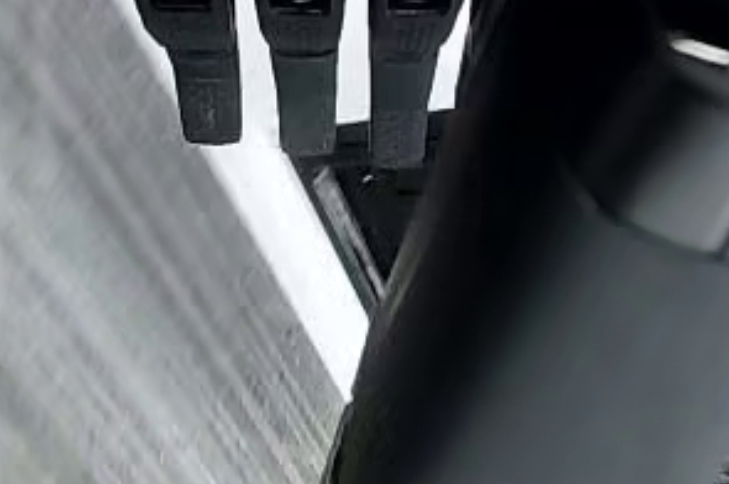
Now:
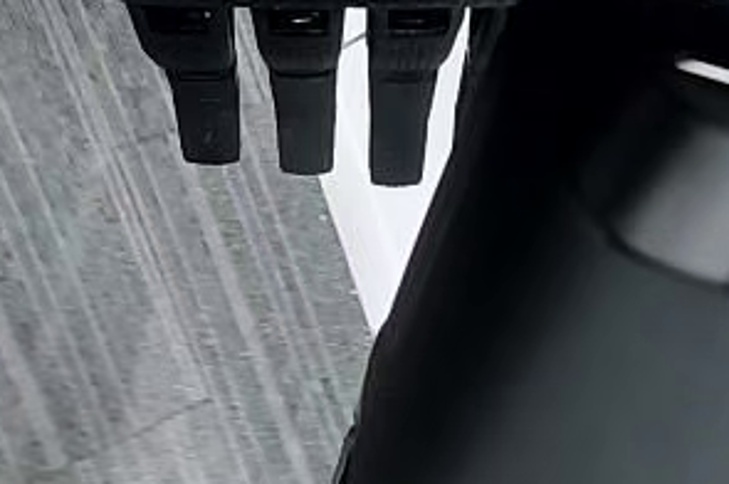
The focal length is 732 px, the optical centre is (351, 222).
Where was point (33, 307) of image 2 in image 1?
out of view
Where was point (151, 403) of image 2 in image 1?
out of view
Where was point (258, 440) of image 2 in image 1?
[3, 61]
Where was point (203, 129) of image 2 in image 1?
moved
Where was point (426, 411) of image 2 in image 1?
on the gripper
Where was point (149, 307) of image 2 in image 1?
out of view
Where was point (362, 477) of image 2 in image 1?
on the gripper
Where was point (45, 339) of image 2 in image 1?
out of view
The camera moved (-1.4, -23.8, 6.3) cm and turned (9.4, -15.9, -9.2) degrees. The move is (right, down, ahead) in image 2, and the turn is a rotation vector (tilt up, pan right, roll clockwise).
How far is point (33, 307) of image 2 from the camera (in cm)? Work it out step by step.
In image 1: out of view, so can't triangulate
Estimated depth ≈ 54.5 cm
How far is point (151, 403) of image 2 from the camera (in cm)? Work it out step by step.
In image 1: out of view, so can't triangulate
Estimated depth ≈ 57.7 cm
